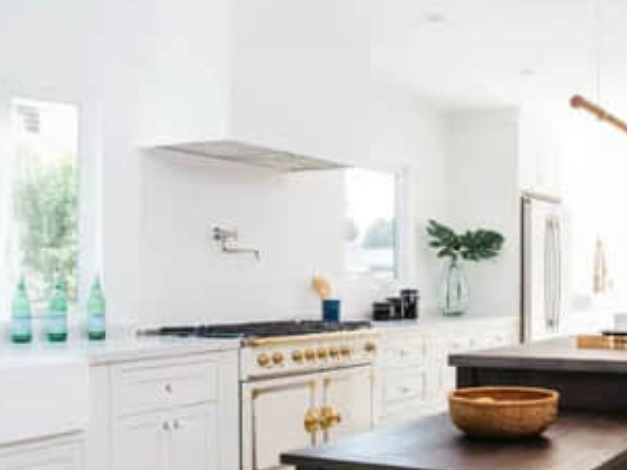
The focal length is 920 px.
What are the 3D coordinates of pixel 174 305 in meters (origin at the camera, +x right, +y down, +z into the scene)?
(-0.70, 0.36, 4.78)

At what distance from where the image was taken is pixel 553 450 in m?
2.27

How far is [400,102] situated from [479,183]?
1.02 meters

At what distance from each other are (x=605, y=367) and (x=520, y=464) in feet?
3.22

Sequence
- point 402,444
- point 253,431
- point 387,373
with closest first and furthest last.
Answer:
point 402,444
point 253,431
point 387,373

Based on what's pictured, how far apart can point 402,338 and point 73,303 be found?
2.05 metres

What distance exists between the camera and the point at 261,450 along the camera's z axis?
14.0 feet

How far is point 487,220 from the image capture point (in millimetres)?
7304

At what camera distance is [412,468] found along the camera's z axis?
2.08m

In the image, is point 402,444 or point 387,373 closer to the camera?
point 402,444

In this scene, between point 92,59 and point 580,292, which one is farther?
point 580,292

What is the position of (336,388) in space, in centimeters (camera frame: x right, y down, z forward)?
(12, 79, 474)

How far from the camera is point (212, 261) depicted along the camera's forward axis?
501cm

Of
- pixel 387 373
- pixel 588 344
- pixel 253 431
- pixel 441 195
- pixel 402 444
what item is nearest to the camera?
pixel 402 444

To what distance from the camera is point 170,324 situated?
4.75 metres

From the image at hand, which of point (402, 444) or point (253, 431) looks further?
point (253, 431)

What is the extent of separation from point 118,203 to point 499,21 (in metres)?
2.20

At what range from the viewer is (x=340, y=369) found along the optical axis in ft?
15.7

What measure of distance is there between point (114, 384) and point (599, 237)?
6.79m

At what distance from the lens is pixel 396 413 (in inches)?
216

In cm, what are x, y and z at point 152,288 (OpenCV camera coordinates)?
(-79, 27, 466)

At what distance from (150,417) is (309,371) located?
1.04 m

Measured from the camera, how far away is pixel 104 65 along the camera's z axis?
179 inches
